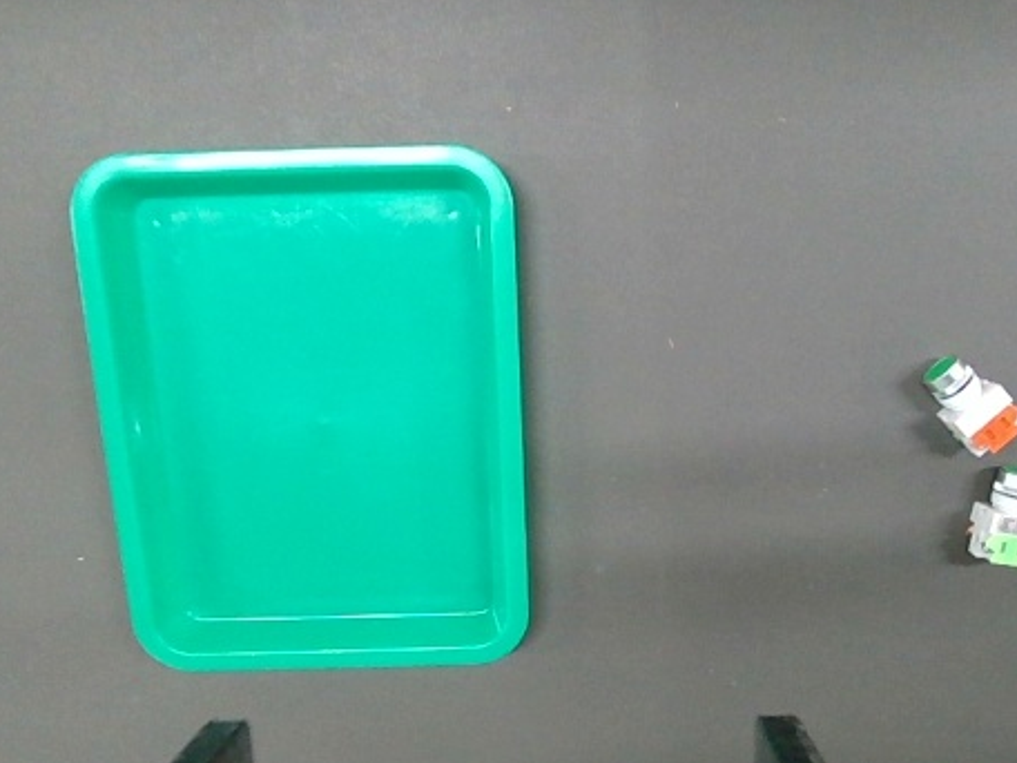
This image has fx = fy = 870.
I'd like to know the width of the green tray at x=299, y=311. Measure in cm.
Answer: 26.3 centimetres
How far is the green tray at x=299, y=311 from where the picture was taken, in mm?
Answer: 552 millimetres
